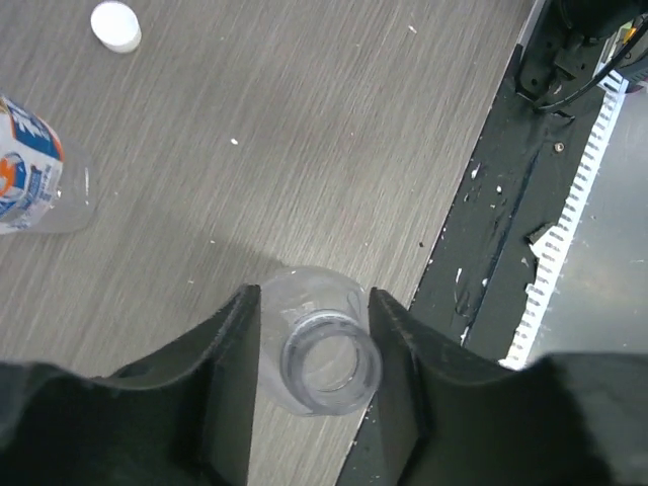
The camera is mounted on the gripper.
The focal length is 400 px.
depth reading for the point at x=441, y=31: 35.3 centimetres
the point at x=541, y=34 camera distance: 36.4 centimetres
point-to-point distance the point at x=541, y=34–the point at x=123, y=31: 35.7 centimetres
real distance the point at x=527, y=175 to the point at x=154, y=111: 32.7 centimetres
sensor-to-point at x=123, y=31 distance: 28.2 centimetres
